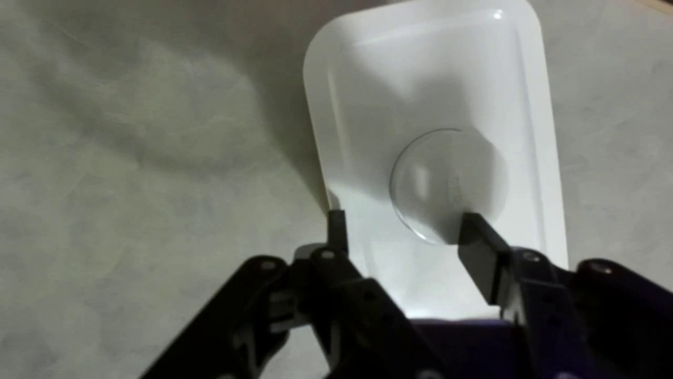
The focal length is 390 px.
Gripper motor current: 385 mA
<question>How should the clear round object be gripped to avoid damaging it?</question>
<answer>Grip it gently by its edges, without squeezing hard.</answer>
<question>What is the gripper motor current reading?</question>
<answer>The gripper motor current is 385 mA.</answer>
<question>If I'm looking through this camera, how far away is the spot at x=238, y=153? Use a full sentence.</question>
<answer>The spot at x=238, y=153 sits 32.1cm from the camera.</answer>
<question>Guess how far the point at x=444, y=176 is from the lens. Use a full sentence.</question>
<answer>The point at x=444, y=176 lies at roughly 17.1cm from the camera.</answer>
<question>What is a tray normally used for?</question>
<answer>A tray is normally used for holding or carrying items.</answer>
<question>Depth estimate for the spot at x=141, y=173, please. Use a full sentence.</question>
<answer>The spot at x=141, y=173 lies at roughly 31.7cm from the camera.</answer>
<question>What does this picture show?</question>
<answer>A black robotic gripper is reaching over a white rectangular tray with rounded corners that holds a clear round object, on a mottled grey surface.</answer>
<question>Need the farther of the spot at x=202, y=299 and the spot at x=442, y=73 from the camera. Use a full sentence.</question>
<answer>Depth comparison of the spot at x=202, y=299 and the spot at x=442, y=73: the farther is the spot at x=202, y=299.</answer>
